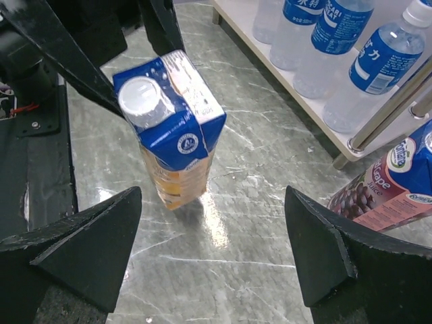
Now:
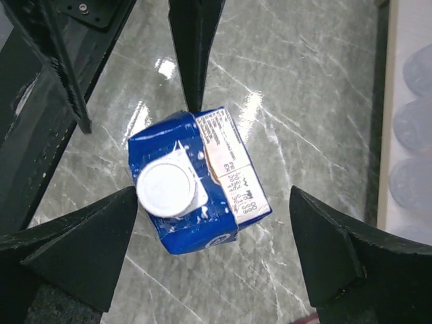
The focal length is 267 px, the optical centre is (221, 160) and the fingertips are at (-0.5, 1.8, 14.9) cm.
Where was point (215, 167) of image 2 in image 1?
[177, 85]
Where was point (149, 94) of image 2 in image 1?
[116, 148]
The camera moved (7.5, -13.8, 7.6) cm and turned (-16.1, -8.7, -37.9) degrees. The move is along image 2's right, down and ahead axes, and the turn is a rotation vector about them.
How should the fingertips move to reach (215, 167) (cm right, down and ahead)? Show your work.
Same point in image 1: (177, 85)
Lens distortion: small
Corrected for the turn = (177, 85) rotated by (16.1, 8.7, 37.9) degrees = (301, 0)
Parallax in y = 0 - 167 = -167 px
Pixels from centre = 0 - 160 = -160 px
Depth = (focal length * move down - pixels from centre * move ahead) / parallax = (267 * (-13.8) - (-160) * 7.6) / (-167) = (-3684.6 - (-1216)) / (-167) = -2468.6 / (-167) = 14.8 cm
Right of the camera = (x - centre x) * depth / focal length = (215 - 221) * 14.8 / 267 = -0.3 cm
Down from the camera = (y - centre y) * depth / focal length = (167 - 160) * 14.8 / 267 = 0.4 cm
Offset = (right, down, depth) - fingertips = (-0.3, 0.4, 14.8) - (-0.5, 1.8, 14.9) = (0.2, -1.4, -0.1) cm
Would closing now pinch that exact spot? maybe
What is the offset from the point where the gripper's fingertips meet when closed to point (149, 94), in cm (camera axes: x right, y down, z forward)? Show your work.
Same point in image 1: (116, 148)
Lens distortion: small
Corrected for the turn = (116, 148) rotated by (16.1, 8.7, 37.9) degrees = (206, 24)
Parallax in y = 24 - 94 = -70 px
Pixels from centre = 24 - 160 = -136 px
Depth = (focal length * move down - pixels from centre * move ahead) / parallax = (267 * (-13.8) - (-136) * 7.6) / (-70) = (-3684.6 - (-1033.6)) / (-70) = -2651 / (-70) = 37.9 cm
Right of the camera = (x - centre x) * depth / focal length = (149 - 221) * 37.9 / 267 = -10.2 cm
Down from the camera = (y - centre y) * depth / focal length = (94 - 160) * 37.9 / 267 = -9.4 cm
Offset = (right, down, depth) - fingertips = (-10.2, -9.4, 37.9) - (-0.5, 1.8, 14.9) = (-9.7, -11.2, 23.0) cm
Would closing now pinch that exact spot? no
